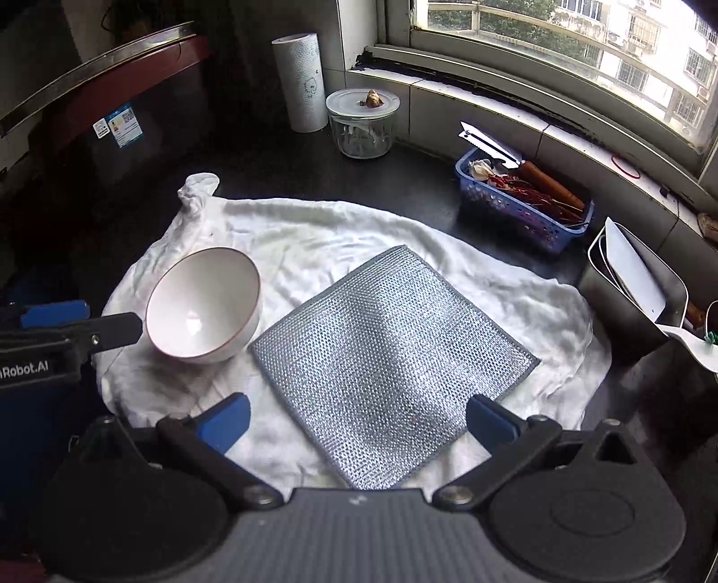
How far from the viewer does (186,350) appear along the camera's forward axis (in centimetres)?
26.9

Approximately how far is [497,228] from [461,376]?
7.64 inches

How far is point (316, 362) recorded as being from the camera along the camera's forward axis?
284 millimetres

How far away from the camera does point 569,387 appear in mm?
255

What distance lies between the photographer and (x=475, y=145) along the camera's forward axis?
0.36 meters

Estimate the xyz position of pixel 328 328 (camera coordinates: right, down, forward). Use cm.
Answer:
(-2.8, 1.2, 30.1)

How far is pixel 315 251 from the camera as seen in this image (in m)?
0.35

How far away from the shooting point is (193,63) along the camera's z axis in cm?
37.0

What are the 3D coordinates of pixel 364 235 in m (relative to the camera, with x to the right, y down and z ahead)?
(0.005, -0.089, 0.363)

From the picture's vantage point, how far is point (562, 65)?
0.968 ft

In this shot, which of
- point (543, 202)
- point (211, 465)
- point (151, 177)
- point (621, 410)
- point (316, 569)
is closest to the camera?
point (316, 569)

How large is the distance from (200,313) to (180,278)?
0.04 m

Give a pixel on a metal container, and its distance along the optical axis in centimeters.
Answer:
[633, 292], 24.3 centimeters

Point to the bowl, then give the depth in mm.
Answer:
(203, 304), 295 mm

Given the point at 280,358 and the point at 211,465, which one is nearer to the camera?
the point at 211,465

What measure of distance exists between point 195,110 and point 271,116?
0.15 m

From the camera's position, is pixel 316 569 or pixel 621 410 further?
pixel 621 410

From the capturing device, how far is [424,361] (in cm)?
27.7

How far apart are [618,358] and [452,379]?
18.7 centimetres

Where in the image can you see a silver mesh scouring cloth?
(390, 354)
